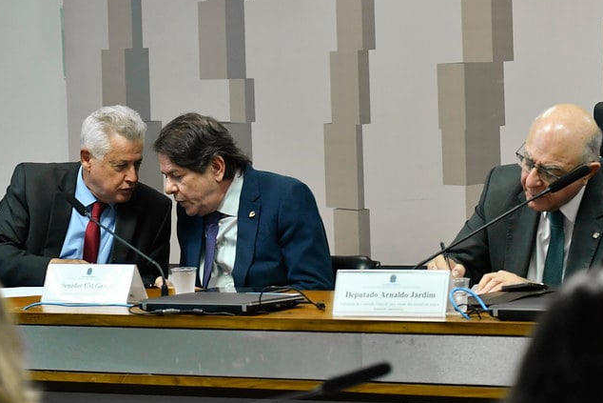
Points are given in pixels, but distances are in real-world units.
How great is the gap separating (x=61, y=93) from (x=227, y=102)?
2.99ft

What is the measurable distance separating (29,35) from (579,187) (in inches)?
149

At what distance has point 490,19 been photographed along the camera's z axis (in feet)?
27.1

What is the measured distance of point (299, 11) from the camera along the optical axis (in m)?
8.63

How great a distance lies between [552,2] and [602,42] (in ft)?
0.81

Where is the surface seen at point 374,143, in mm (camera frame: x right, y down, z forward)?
(284, -227, 8490)

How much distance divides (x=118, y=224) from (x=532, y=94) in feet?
6.09

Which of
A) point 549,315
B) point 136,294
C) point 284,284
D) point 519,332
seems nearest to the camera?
point 549,315

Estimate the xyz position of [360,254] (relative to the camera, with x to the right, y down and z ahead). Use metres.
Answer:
(0.23, 0.21, 8.54)

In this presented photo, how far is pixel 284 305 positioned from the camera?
17.6 ft

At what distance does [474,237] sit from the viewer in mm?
6711

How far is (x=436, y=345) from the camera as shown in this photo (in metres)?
4.70

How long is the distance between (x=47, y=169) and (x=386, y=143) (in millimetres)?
1612

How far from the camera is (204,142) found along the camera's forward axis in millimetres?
6734

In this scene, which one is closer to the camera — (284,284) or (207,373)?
(207,373)

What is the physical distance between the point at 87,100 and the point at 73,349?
3933mm

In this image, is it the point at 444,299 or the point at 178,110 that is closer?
the point at 444,299

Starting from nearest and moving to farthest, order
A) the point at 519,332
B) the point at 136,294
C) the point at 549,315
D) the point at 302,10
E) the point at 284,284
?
the point at 549,315 → the point at 519,332 → the point at 136,294 → the point at 284,284 → the point at 302,10

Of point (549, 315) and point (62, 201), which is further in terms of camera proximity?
point (62, 201)

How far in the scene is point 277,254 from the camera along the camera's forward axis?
22.2ft

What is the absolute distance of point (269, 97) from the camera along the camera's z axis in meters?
8.72

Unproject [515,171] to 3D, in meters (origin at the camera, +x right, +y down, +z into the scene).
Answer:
(0.66, -0.09, 6.77)

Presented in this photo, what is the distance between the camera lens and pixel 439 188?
8.37m
